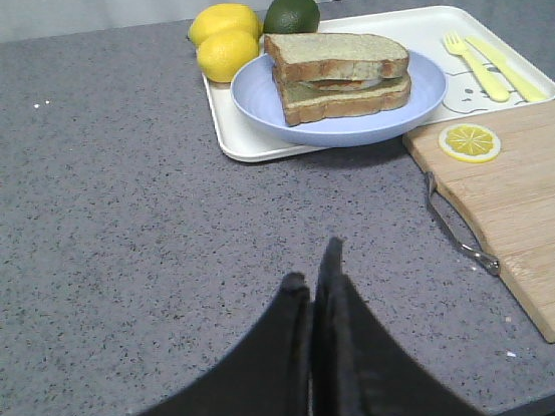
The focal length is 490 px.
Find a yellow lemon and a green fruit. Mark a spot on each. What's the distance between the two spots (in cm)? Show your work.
Yellow lemon: at (219, 18), depth: about 58.2 cm
Green fruit: at (293, 11), depth: about 59.7 cm
Gap in the image plane: about 8.8 cm
Depth gap = 59.7 - 58.2 = 1.5 cm
Straight-line distance = sqrt(gap in the image plane^2 + depth gap^2) = sqrt(8.8^2 + 1.5^2) = 8.9 cm
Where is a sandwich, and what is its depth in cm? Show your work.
Pixel: (335, 74)
Edges: (274, 80), (408, 60)
Apparent size = sqrt((408 - 274)^2 + (80 - 60)^2) = 135 px
Real size: about 14.3 cm
Depth = focal length * real size / apparent size = 490 * 14.3 / 135 = 51.9 cm
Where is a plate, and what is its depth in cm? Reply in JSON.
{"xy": [255, 96], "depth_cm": 54.2}
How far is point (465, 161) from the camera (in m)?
0.450
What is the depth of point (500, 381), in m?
0.317
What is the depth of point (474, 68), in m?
0.587
